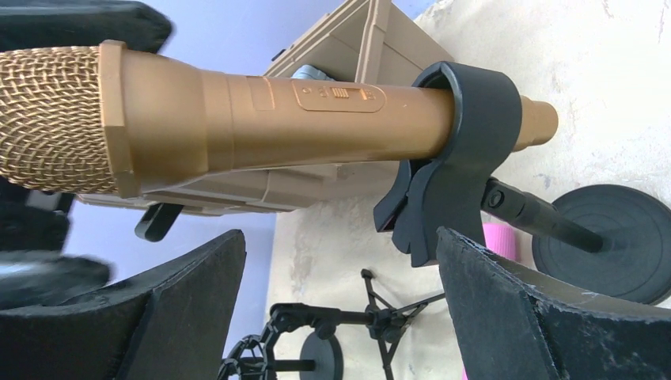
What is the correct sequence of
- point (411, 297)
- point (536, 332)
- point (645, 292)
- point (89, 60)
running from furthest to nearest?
point (411, 297), point (645, 292), point (89, 60), point (536, 332)

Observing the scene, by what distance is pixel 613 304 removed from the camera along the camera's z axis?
0.231 feet

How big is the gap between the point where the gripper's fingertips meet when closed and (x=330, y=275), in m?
0.48

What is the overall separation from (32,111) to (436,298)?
379 millimetres

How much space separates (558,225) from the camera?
247mm

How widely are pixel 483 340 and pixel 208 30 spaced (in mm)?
757

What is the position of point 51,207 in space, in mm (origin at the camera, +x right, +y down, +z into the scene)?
(-129, 5, 150)

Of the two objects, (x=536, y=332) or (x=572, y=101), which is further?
(x=572, y=101)

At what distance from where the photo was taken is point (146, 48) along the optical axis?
124 millimetres

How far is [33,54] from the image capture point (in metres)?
0.11

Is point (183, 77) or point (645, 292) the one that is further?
point (645, 292)

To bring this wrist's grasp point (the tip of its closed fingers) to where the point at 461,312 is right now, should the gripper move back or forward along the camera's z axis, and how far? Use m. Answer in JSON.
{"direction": "back", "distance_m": 0.031}

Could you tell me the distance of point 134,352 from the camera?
7.0cm

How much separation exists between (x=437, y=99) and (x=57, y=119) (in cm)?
16.0

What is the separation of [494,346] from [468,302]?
2.0 cm

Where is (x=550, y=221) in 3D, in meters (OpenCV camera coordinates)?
(0.147, 0.019, 0.240)

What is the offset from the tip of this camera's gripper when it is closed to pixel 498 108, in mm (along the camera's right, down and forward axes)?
(85, -72, 32)

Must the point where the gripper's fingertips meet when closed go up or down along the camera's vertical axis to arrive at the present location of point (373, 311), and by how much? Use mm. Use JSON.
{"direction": "down", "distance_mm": 113}

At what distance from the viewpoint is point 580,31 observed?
0.36m

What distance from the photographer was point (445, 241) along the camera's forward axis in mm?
136

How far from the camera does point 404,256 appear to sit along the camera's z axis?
1.588 feet

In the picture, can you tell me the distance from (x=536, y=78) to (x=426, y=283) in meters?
0.28

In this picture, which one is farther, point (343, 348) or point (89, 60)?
point (343, 348)

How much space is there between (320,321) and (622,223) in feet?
0.93

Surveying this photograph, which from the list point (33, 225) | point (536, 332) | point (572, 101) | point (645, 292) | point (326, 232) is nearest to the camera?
point (536, 332)

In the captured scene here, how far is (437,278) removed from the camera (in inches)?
16.90

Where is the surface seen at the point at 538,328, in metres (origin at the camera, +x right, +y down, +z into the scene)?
(0.041, 0.028, 0.072)
